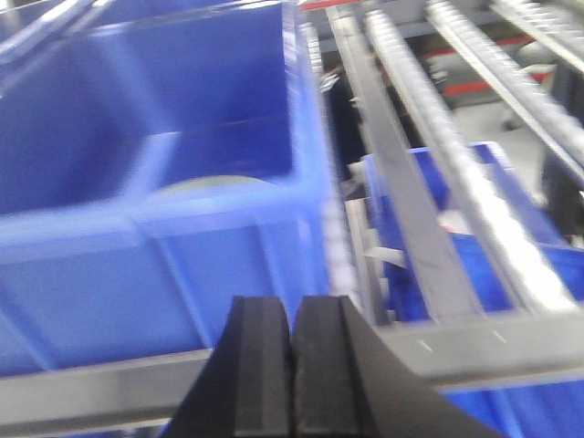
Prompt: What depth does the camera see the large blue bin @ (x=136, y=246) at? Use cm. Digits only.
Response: 28.3

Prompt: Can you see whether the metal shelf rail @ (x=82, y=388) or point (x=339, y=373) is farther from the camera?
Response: metal shelf rail @ (x=82, y=388)

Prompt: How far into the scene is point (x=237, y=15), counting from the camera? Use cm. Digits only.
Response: 62.8

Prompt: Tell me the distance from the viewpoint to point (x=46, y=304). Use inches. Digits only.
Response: 12.6

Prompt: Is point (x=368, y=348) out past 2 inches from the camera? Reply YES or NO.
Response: YES

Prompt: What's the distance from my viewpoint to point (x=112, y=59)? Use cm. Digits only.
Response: 66.1

